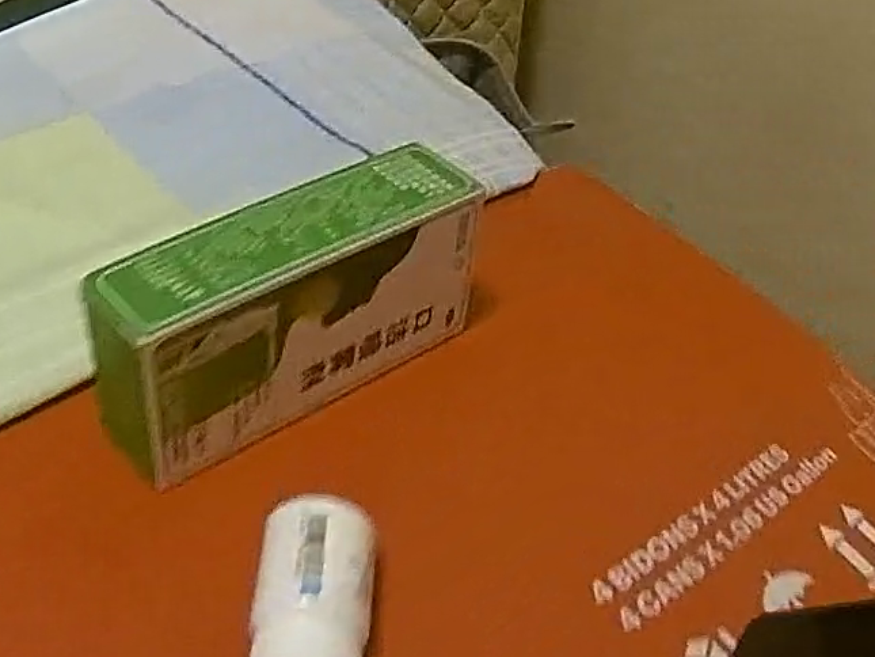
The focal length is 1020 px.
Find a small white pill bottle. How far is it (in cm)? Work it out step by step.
Position in the image: (308, 597)
Edges: (254, 603), (370, 618)
Span in the image = √((370 - 254)² + (618 - 603)²) = 117 px
Physical span ≈ 2.6 cm
Distance from the camera = focal length × physical span / span in the image = 1020 × 2.6 / 117 = 22.7 cm
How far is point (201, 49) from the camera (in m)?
0.430
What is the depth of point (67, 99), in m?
0.399
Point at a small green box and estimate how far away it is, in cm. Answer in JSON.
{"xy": [232, 327], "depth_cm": 25.1}
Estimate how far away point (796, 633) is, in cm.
14.9
